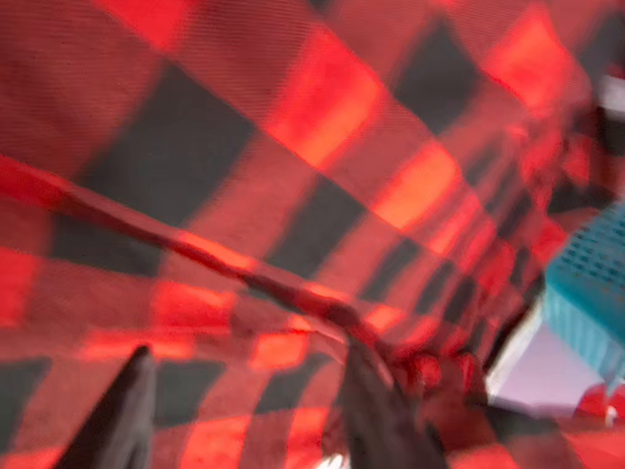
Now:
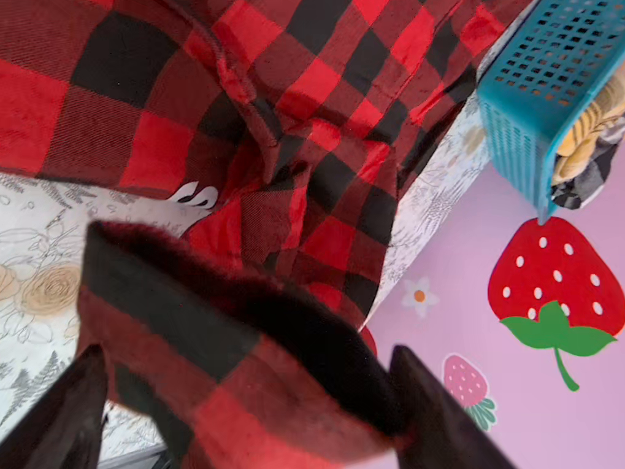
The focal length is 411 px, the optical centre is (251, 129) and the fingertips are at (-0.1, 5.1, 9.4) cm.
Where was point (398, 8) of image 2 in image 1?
[479, 246]
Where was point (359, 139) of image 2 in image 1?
[453, 358]
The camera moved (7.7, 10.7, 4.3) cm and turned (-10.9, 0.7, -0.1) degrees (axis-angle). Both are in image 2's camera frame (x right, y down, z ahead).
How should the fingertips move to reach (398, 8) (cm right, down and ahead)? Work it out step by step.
Same point in image 1: (479, 246)
Lens distortion: small, but non-square pixels can throw off triangulation
Depth by eye ≈ 29.6 cm
Right of the camera ≈ 10.7 cm
Down from the camera ≈ -8.2 cm
From the fingertips = (right, down, depth) - fingertips = (10.7, -8.2, 29.6) - (-0.1, 5.1, 9.4) = (10.8, -13.3, 20.2) cm
Between the fingers? no
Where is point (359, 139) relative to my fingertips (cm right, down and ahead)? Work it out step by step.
Same point in image 1: (453, 358)
Lens distortion: small, but non-square pixels can throw off triangulation
Depth by eye ≈ 33.2 cm
Right of the camera = (x - centre x) * depth / focal length = (359 - 251) * 33.2 / 411 = 8.7 cm
Down from the camera = (y - centre y) * depth / focal length = (139 - 129) * 33.2 / 411 = 0.8 cm
From the fingertips = (right, down, depth) - fingertips = (8.7, 0.8, 33.2) - (-0.1, 5.1, 9.4) = (8.8, -4.3, 23.8) cm
Between the fingers? no
